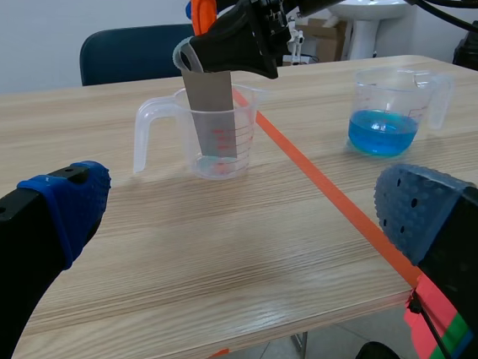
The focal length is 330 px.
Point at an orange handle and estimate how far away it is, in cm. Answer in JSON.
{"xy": [202, 9], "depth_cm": 32.4}
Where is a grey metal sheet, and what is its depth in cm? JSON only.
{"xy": [208, 113], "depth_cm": 30.4}
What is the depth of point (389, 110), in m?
0.372
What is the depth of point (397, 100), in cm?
36.2
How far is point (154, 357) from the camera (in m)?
0.205
